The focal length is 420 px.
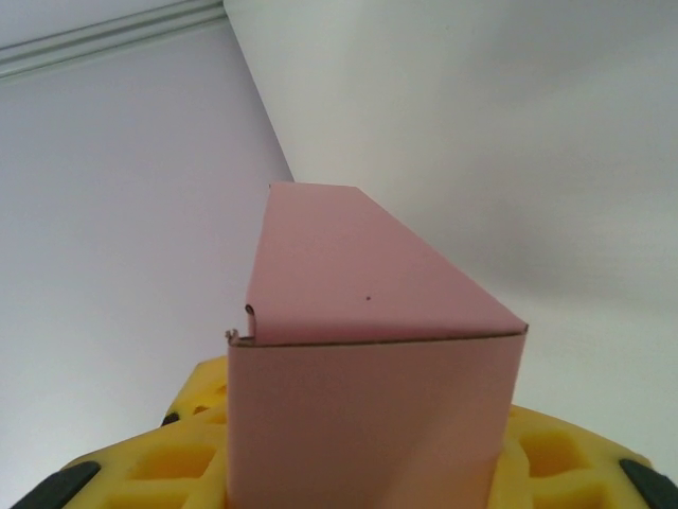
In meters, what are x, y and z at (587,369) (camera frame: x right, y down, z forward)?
(0.141, 0.066, 0.235)

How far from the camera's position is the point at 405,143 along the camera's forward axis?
1.045ft

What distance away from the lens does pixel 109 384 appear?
0.712 m

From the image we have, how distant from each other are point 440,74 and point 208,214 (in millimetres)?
573

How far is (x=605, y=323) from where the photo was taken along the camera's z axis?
0.208 m

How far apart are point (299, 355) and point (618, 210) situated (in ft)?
0.583

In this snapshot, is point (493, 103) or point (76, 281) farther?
point (76, 281)

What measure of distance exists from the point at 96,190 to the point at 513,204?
0.676 meters

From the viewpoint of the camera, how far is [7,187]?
2.109ft

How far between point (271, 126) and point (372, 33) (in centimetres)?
48.6

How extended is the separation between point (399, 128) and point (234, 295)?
21.02 inches

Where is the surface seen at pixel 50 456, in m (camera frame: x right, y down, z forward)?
(-0.493, 0.343, 0.696)

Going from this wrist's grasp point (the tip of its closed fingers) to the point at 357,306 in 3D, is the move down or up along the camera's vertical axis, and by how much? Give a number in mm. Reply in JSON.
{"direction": "up", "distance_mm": 28}

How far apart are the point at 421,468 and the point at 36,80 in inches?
32.11

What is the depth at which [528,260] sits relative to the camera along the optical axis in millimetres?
243

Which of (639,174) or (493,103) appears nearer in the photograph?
(639,174)

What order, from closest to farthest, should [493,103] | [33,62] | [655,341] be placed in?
[655,341] < [493,103] < [33,62]

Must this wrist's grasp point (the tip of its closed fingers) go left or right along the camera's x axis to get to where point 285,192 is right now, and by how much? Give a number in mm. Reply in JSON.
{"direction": "left", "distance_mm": 21}

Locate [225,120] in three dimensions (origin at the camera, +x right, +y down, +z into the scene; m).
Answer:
(-0.204, -0.236, 0.728)

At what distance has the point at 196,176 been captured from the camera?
0.723 metres

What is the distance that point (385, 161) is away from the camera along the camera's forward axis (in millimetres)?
365

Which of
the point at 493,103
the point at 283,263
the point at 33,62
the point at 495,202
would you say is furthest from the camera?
the point at 33,62

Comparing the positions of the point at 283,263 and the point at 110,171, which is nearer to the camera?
the point at 283,263

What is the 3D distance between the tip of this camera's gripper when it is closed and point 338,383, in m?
0.044

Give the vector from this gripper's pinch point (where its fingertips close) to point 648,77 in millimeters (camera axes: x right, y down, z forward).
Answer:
(107, -97, 50)

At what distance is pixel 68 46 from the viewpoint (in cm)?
63.4

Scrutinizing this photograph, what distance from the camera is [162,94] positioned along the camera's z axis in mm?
695
